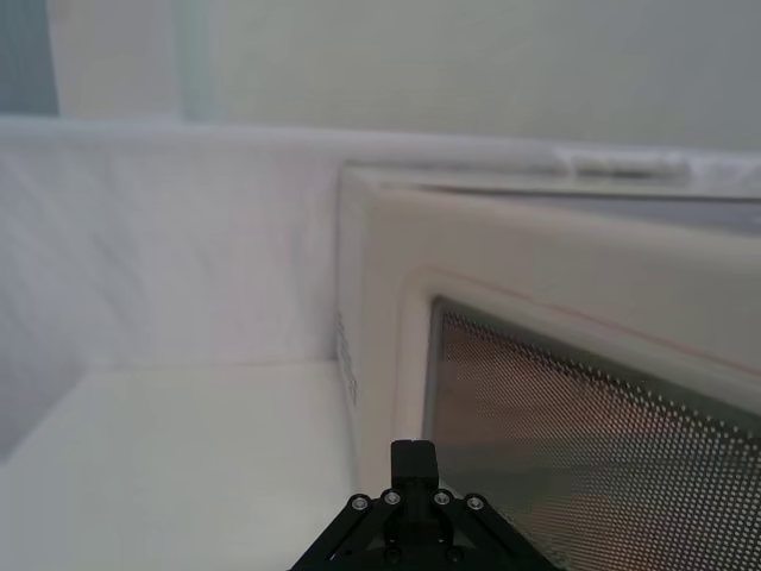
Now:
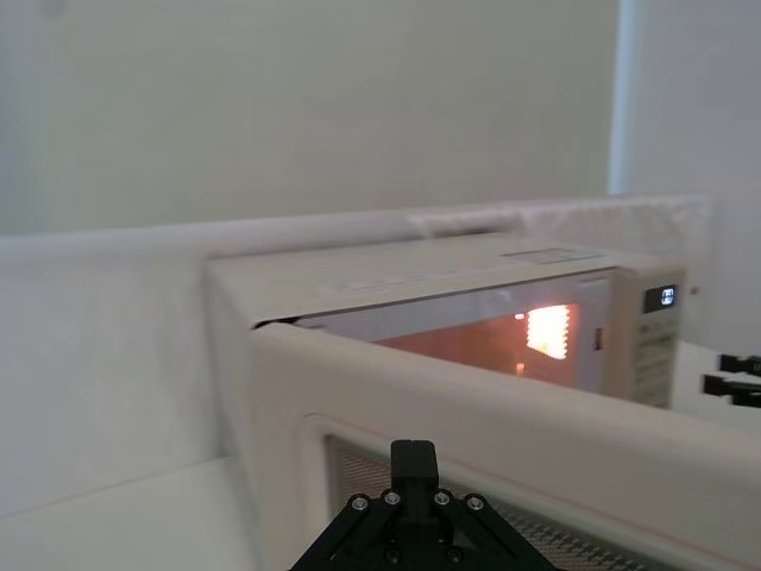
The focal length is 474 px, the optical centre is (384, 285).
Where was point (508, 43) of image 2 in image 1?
out of view
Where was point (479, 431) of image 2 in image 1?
[605, 276]
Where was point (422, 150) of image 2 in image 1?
[580, 85]
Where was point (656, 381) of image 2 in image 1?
out of view
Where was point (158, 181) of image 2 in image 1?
[310, 92]
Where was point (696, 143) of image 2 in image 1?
out of view
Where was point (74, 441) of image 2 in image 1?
[211, 315]
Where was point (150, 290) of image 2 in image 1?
[289, 187]
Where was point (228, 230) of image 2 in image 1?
[367, 139]
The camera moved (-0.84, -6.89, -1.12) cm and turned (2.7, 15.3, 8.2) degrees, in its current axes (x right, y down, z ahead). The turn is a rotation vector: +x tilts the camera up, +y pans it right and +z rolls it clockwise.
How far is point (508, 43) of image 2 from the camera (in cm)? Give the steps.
Same point in image 1: out of view, so can't triangulate
Depth by eye ≈ 83.3 cm
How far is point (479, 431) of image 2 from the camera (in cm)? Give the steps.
Same point in image 1: (605, 276)
Lens distortion: small
With the camera's turn undone = (605, 276) rotated by (-2.7, -15.3, -8.2) degrees = (464, 278)
Shift in y = 278 - 431 = -153 px
Pixels from centre = 278 - 285 = -7 px
Depth = (focal length × move down - pixels from centre × move ahead) / shift = (474 × (-6.89) - (-7) × (-1.12)) / (-153) = (-3265.86 - 7.84) / (-153) = -3273.7 / (-153) = 21.4 cm
